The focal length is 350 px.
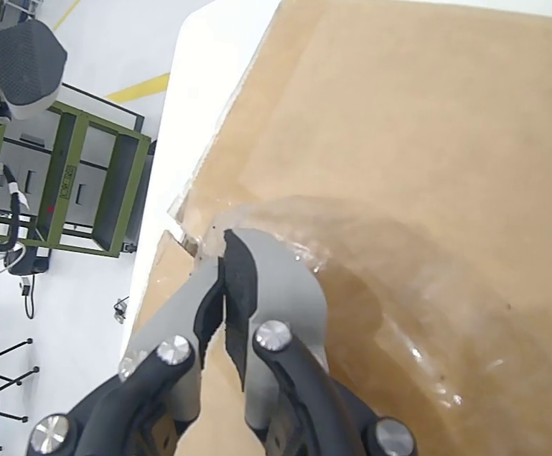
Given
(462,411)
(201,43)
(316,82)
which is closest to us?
(462,411)

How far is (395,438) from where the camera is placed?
64 mm

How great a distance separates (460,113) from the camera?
0.327ft

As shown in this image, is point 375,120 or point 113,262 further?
point 113,262

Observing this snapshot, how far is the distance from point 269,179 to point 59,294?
116.40 inches

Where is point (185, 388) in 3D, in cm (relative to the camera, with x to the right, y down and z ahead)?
(-2.1, 3.7, 7.4)

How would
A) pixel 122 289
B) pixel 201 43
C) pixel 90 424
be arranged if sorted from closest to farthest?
pixel 90 424
pixel 201 43
pixel 122 289

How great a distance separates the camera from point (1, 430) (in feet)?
9.461

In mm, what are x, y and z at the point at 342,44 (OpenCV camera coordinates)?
(23, -66, 130)

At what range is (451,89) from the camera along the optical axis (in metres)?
0.102

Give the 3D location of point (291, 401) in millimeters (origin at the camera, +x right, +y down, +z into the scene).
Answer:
(3, 37, 71)

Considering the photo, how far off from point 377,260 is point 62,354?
285.6 centimetres

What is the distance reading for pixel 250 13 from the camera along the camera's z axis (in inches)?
16.53

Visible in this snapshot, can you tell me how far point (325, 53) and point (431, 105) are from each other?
0.049m

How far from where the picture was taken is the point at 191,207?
0.177 metres

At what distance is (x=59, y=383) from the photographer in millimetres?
2191

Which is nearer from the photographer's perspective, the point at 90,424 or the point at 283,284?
the point at 90,424

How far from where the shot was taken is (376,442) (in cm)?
6.3

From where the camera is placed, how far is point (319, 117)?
0.132 m

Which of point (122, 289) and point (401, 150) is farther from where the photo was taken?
point (122, 289)

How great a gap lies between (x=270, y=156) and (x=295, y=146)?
1.3cm

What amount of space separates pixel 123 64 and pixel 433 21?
2678mm

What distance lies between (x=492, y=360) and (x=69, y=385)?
2689 millimetres
